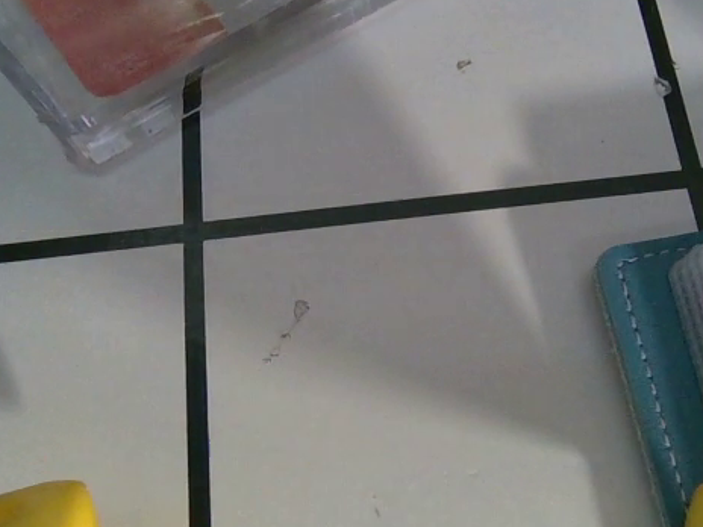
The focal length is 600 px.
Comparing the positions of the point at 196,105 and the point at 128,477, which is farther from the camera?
the point at 196,105

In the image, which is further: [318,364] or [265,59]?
[265,59]

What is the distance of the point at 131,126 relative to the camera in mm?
128

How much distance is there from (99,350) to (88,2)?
0.205ft

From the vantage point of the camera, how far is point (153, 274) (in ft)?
0.387

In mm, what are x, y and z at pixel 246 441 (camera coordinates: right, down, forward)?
(-19, 32, 107)

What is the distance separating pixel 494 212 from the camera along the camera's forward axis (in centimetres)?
11.7

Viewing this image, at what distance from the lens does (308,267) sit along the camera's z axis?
4.57 inches

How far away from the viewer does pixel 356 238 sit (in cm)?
11.7

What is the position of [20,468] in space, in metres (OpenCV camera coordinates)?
(-0.060, 0.037, 0.108)

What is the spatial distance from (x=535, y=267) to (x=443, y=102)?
0.130 feet

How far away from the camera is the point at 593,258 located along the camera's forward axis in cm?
11.2

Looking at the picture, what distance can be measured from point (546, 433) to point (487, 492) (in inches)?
0.58

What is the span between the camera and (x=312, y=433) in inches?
4.18

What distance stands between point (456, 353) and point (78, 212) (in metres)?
0.080

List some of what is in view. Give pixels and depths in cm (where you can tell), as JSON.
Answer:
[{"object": "red-pink card", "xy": [126, 20], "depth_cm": 11.4}, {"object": "clear case", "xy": [126, 118]}]

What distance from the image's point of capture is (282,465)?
10.5 centimetres
